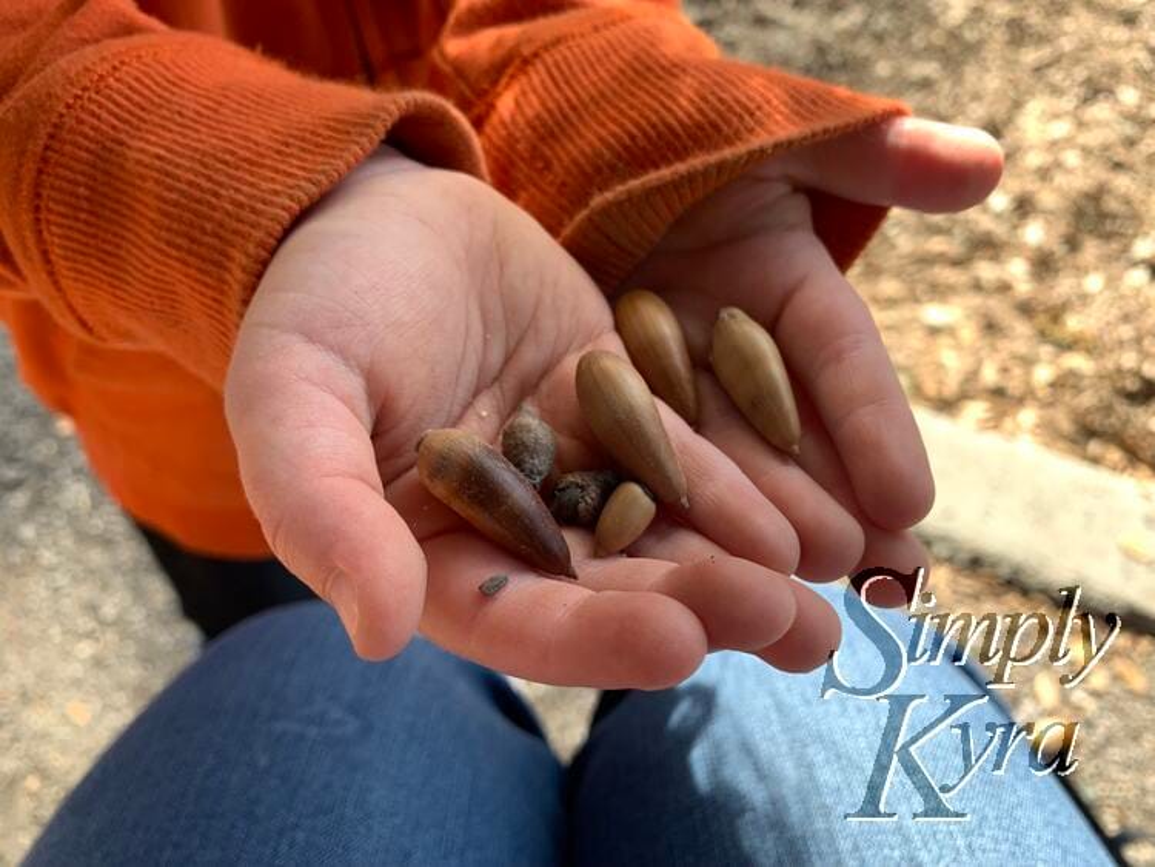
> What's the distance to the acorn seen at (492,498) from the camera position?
Roughly 29.7 cm
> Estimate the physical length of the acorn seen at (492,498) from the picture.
Roughly 3.5 cm
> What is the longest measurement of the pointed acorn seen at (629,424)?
Roughly 3.4 cm
